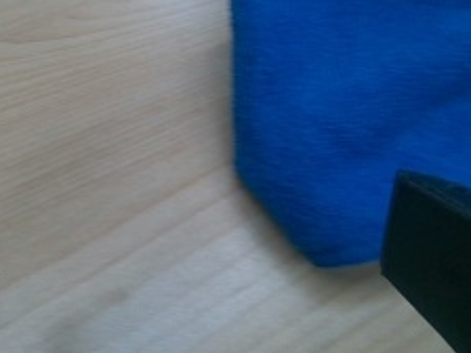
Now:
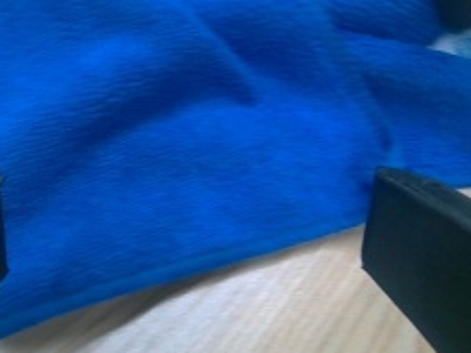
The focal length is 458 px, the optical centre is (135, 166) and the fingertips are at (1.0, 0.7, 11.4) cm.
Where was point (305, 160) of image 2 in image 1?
out of view
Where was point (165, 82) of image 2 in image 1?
out of view
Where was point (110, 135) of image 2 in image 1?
[445, 101]
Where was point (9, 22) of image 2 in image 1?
out of view
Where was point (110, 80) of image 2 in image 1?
out of view
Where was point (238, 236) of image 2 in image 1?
out of view
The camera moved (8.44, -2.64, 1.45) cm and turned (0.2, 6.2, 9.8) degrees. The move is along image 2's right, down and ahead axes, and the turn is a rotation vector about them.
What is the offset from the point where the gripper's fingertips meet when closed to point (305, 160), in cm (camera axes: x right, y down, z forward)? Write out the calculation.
In image 1: out of view, so can't triangulate
Depth by eye ~ 14.4 cm
Right of the camera = (x - centre x) * depth / focal length = (305 - 135) * 14.4 / 458 = 5.3 cm
Down from the camera = (y - centre y) * depth / focal length = (160 - 166) * 14.4 / 458 = -0.2 cm
From the fingertips = (right, down, depth) - fingertips = (5.3, -0.2, 14.4) - (1.0, 0.7, 11.4) = (4.3, -0.9, 3.0) cm
Between the fingers? no
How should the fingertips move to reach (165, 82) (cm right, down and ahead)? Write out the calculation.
In image 1: out of view, so can't triangulate
Depth by eye ~ 14.1 cm
Right of the camera = (x - centre x) * depth / focal length = (165 - 135) * 14.1 / 458 = 0.9 cm
Down from the camera = (y - centre y) * depth / focal length = (82 - 166) * 14.1 / 458 = -2.6 cm
From the fingertips = (right, down, depth) - fingertips = (0.9, -2.6, 14.1) - (1.0, 0.7, 11.4) = (-0.1, -3.3, 2.7) cm
Between the fingers? no
